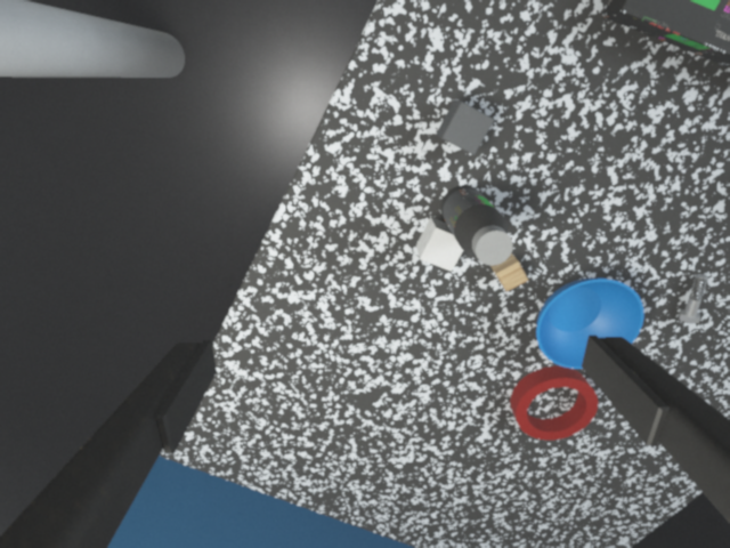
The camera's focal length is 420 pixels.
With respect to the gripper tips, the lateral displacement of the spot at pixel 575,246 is 23 centimetres right.
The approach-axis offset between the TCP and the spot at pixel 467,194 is 31 centimetres.
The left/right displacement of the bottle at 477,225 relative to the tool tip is 9 centimetres right.
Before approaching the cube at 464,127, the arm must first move 9 centimetres right and 4 centimetres up.
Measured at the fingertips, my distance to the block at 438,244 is 33 centimetres.
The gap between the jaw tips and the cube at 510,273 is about 38 centimetres.
